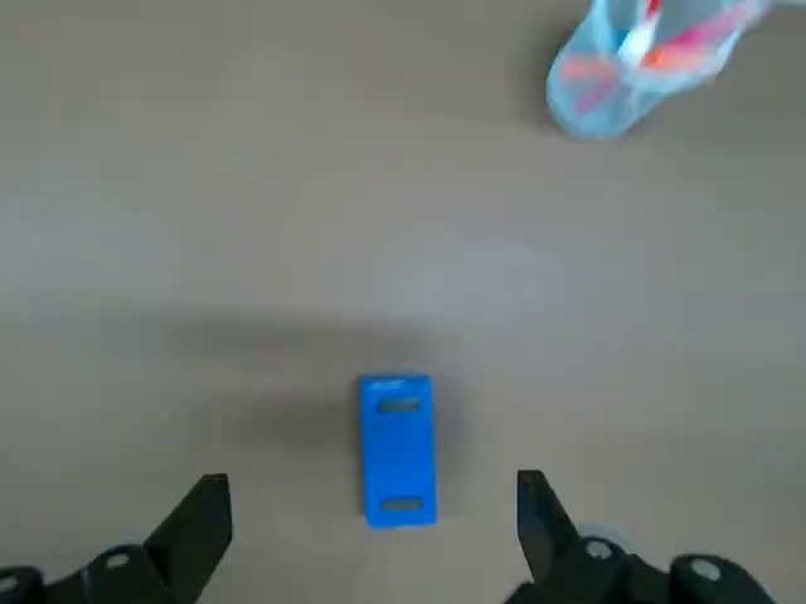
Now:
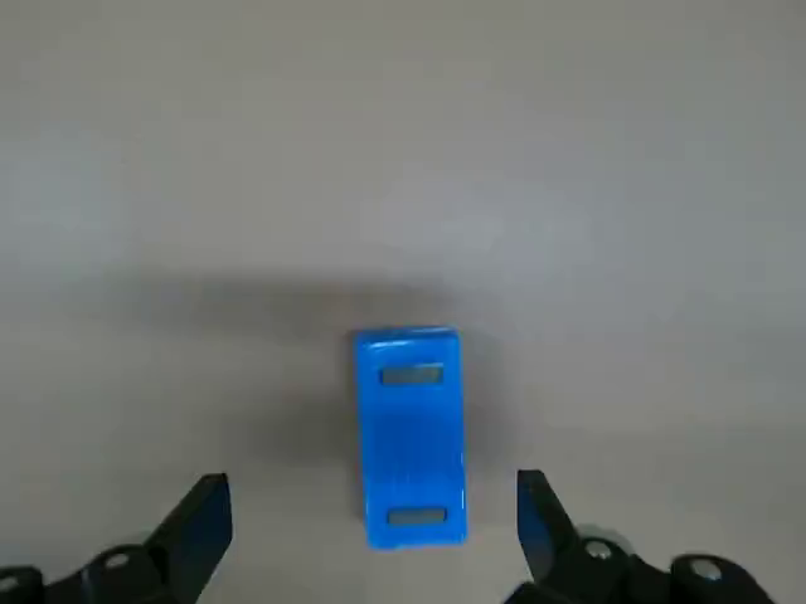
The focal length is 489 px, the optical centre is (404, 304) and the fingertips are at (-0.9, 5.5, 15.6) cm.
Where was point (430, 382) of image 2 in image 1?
[411, 411]
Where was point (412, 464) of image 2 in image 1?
[399, 467]
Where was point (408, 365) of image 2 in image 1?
[396, 401]
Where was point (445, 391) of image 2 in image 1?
[421, 418]
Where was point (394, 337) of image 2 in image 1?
[388, 380]
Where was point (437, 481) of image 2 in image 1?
[416, 478]
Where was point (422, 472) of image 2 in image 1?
[406, 472]
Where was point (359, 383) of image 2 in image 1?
[363, 412]
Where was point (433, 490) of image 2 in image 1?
[414, 485]
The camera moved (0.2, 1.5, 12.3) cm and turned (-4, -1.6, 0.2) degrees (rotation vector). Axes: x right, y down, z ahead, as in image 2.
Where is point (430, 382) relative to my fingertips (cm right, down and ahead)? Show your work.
Match in image 1: (411, 411)
Lens distortion: small
With the camera's turn undone = (411, 411) rotated by (4, 1.6, -0.2) degrees = (425, 376)
Parallax in y = 376 − 382 = -6 px, too small to triangulate
Depth by eye ≈ 24.2 cm
Right of the camera = (x − centre x) × depth / focal length = (430 − 404) × 24.2 / 489 = 1.3 cm
Down from the camera = (y − centre y) × depth / focal length = (382 − 304) × 24.2 / 489 = 3.9 cm
From the fingertips = (right, down, depth) − fingertips = (1.3, 3.9, 24.2) − (-0.9, 5.5, 15.6) = (2.2, -1.6, 8.6) cm
Between the fingers? no
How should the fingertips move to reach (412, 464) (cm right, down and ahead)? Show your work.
Match in image 1: (399, 467)
Lens distortion: small
With the camera's turn undone = (399, 467) rotated by (4, 1.6, -0.2) degrees = (413, 430)
Parallax in y = 430 − 464 = -34 px
Pixels from centre = 430 − 304 = 126 px
Depth = (focal length × move down − pixels from centre × move ahead) / parallax = (489 × 1.5 − 126 × 12.3) / (-34) = (733.5 − 1549.8) / (-34) = -816.3 / (-34) = 24.0 cm
Right of the camera = (x − centre x) × depth / focal length = (412 − 404) × 24.0 / 489 = 0.4 cm
Down from the camera = (y − centre y) × depth / focal length = (464 − 304) × 24.0 / 489 = 7.9 cm
From the fingertips = (right, down, depth) − fingertips = (0.4, 7.9, 24.0) − (-0.9, 5.5, 15.6) = (1.3, 2.4, 8.4) cm
Between the fingers? no
